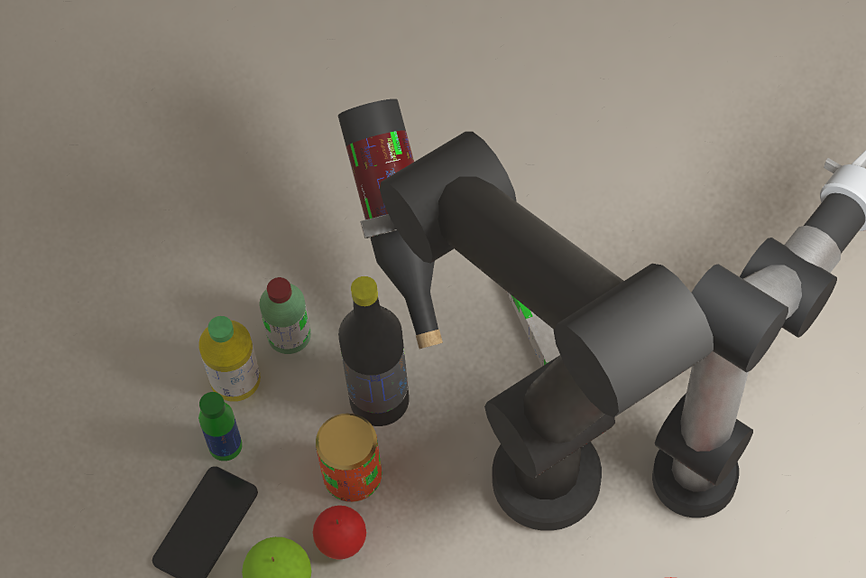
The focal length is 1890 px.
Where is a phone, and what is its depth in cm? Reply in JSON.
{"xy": [205, 525], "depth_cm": 232.9}
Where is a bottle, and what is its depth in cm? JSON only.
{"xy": [285, 316], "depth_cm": 236.3}
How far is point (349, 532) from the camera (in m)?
2.268
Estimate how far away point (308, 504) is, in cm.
234.7
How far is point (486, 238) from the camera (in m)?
1.925
